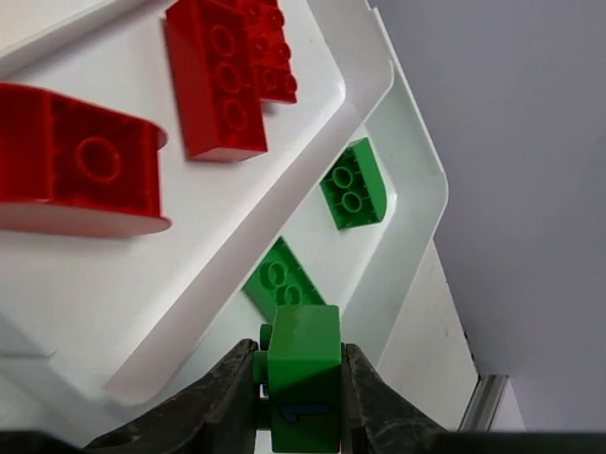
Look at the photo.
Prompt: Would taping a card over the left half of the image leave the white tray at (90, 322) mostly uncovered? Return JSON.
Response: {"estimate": "no"}

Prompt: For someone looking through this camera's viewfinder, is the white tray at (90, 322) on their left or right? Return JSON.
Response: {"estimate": "left"}

